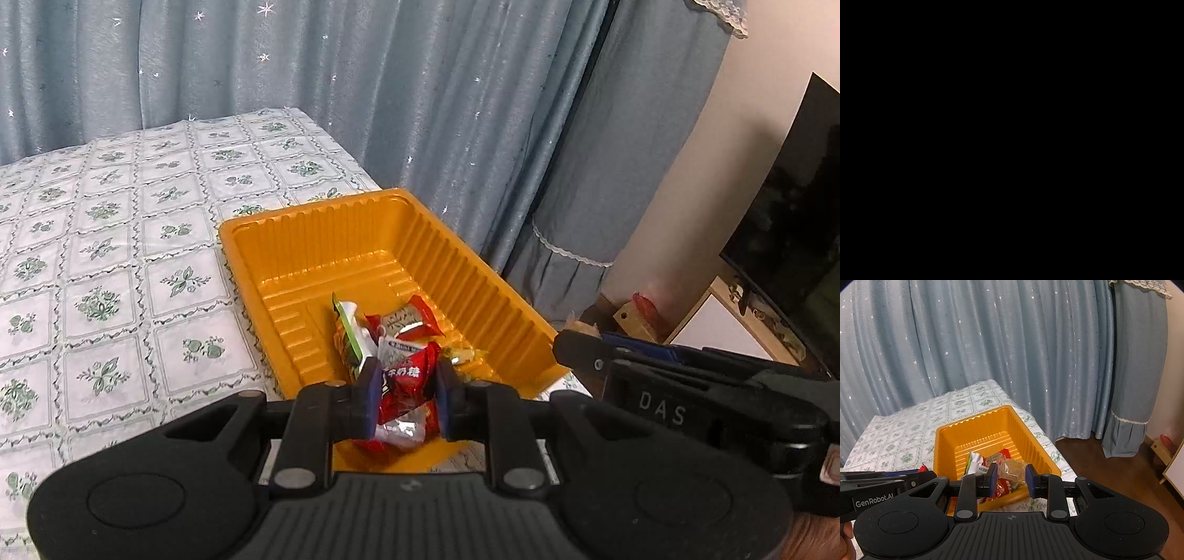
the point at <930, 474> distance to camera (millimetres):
161
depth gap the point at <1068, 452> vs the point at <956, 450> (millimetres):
907
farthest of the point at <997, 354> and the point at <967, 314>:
point at <997, 354>
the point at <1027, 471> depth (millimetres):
124
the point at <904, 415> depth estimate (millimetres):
682
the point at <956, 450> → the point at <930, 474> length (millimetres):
262
